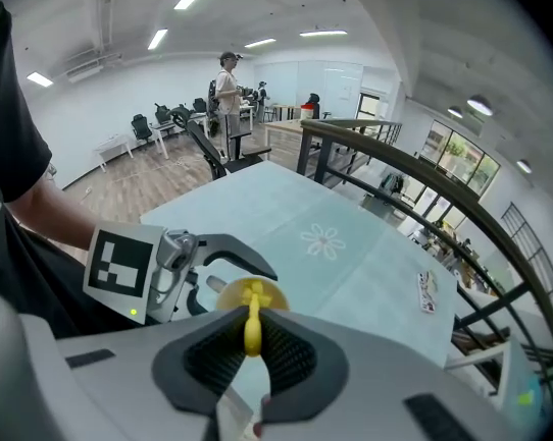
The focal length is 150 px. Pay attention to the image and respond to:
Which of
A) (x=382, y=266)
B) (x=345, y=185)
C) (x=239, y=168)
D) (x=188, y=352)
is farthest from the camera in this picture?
(x=345, y=185)

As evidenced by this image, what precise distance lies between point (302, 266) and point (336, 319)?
17.5 cm

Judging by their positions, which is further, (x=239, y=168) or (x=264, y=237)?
(x=239, y=168)

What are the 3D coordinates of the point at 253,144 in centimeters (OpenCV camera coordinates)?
(-51.9, -185.5, 351.0)

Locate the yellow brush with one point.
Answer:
(252,326)

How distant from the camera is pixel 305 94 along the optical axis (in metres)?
4.099

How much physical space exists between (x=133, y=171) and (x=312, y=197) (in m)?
3.991

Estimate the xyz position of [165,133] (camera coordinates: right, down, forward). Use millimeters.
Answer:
(-3488, -2928, 3936)

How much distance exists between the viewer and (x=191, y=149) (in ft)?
10.875

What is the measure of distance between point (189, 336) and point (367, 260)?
564 mm

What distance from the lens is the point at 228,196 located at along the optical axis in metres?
0.666

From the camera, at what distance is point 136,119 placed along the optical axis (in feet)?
9.916

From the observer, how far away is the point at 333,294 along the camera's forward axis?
39.2 centimetres

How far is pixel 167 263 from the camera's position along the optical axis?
0.386 ft

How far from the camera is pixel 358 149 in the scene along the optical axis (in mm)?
707

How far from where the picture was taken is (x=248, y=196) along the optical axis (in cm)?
67.3

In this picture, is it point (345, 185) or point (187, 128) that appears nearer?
point (187, 128)

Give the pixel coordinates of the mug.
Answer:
(246, 296)

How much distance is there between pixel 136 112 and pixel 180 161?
114.75 inches
